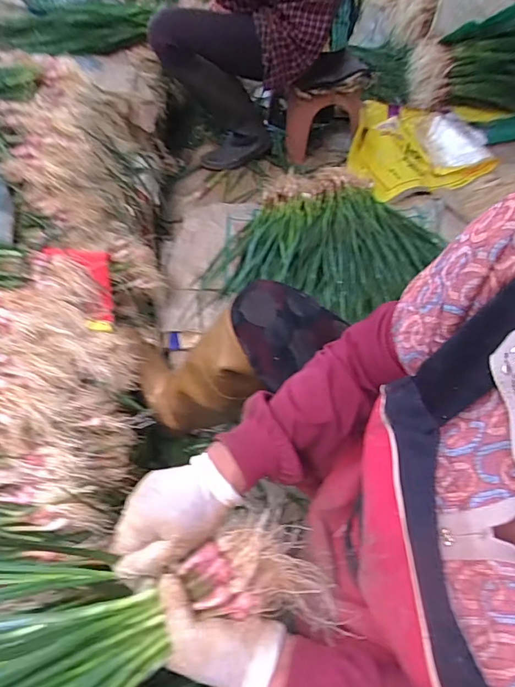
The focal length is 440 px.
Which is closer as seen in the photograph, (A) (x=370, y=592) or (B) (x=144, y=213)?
(A) (x=370, y=592)

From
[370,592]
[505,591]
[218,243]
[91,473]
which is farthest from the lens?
[218,243]

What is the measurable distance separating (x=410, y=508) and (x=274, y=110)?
61.89 inches

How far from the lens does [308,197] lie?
4.190 feet

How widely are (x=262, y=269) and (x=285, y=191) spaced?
37.6 cm

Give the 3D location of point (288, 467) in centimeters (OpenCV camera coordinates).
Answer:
(2.9, 11.7, 41.2)

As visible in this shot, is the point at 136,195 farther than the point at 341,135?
No

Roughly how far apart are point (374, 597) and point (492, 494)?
0.134 metres

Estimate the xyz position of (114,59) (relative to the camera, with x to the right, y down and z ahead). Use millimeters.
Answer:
(-424, -840, 1296)

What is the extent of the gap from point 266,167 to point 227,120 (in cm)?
18.7

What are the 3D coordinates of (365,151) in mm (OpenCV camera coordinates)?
(365, -648, 1476)

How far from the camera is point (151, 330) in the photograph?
3.335 feet

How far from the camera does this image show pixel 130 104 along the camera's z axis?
1.193 meters

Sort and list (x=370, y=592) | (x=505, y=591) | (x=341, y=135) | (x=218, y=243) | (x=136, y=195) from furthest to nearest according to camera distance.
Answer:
1. (x=341, y=135)
2. (x=218, y=243)
3. (x=136, y=195)
4. (x=370, y=592)
5. (x=505, y=591)

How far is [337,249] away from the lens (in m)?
1.093

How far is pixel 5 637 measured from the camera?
35.7cm

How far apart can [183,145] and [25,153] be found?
0.852 metres

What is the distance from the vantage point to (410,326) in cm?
34.2

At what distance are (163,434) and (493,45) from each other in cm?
177.0

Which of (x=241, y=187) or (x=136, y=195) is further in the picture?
(x=241, y=187)

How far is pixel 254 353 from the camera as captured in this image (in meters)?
0.538

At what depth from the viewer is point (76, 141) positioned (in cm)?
85.0

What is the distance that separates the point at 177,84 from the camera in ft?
4.854
